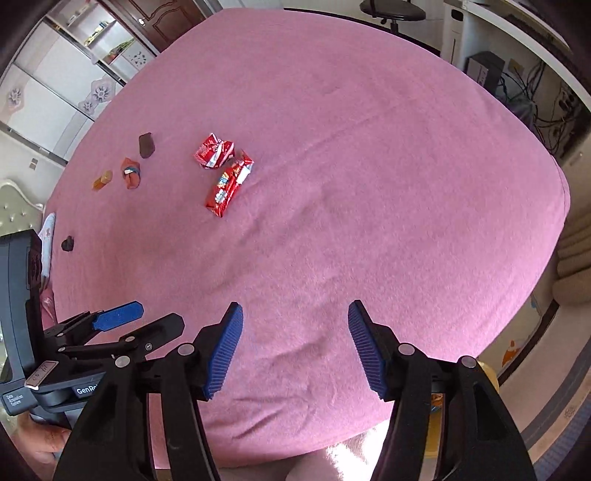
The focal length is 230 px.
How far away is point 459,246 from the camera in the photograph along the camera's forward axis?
0.683 ft

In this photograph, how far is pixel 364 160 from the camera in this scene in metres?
0.27

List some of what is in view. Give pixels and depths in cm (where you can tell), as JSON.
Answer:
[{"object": "crumpled red-and-white wrapper", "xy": [214, 150], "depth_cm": 30.6}, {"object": "yellow-orange candy", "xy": [102, 180]}, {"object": "red snack packet", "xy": [229, 182], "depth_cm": 31.2}, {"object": "orange wrapper", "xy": [131, 172], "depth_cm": 42.8}, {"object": "wardrobe", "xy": [55, 92]}, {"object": "brown wrapper", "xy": [146, 144], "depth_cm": 43.4}]

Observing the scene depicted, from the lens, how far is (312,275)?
26.5 cm

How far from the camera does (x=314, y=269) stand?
0.870ft

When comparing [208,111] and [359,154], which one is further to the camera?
[208,111]

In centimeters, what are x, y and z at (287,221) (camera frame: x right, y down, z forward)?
(-0.9, -3.4, 29.2)

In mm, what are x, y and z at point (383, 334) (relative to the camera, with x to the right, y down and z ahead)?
(39, 37, 88)

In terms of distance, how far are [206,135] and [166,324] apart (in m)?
0.39

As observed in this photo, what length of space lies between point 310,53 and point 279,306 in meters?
0.52

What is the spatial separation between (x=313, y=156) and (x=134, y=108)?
0.88 m

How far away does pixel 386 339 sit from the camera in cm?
8.4

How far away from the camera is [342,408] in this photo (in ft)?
0.70

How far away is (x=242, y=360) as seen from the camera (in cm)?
26.9

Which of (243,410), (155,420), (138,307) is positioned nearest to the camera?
(138,307)

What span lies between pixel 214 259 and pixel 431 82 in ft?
1.58

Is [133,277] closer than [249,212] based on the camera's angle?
No

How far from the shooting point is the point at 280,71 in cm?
37.4
